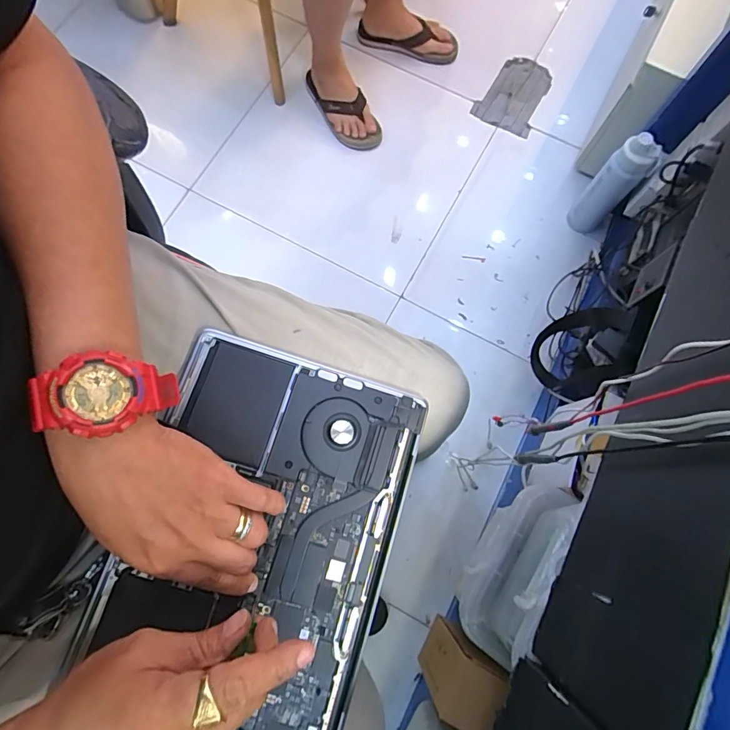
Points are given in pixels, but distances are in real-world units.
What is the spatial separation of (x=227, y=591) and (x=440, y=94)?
1.37 meters

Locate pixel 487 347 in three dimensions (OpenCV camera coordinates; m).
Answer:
(0.292, -0.041, 1.061)

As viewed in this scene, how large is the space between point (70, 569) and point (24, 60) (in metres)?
0.35

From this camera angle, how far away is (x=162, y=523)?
10.99 inches

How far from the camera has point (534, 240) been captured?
3.737ft

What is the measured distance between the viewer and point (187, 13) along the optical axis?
129.8cm

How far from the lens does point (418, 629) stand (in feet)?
2.94

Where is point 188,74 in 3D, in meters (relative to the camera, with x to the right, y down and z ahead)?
(-0.512, -0.843, 1.295)

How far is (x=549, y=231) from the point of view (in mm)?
1144

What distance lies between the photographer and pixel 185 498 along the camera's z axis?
0.930 feet

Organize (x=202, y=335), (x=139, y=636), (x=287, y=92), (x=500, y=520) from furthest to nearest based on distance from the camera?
(x=287, y=92) > (x=500, y=520) > (x=202, y=335) > (x=139, y=636)

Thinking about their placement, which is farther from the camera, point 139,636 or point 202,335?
point 202,335

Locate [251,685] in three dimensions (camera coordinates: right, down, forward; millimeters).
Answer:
(-58, 163, 227)

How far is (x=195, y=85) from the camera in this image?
4.252 ft

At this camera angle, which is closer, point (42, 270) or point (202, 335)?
point (42, 270)

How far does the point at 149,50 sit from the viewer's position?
4.244 ft

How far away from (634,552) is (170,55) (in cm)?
161.6

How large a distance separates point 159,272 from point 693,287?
49.1 cm

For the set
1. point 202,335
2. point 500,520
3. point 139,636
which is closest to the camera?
point 139,636

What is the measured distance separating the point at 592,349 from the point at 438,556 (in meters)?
0.51

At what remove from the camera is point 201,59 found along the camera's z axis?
128.9cm

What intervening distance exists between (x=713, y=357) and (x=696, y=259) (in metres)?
0.17

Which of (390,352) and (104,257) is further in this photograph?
(390,352)
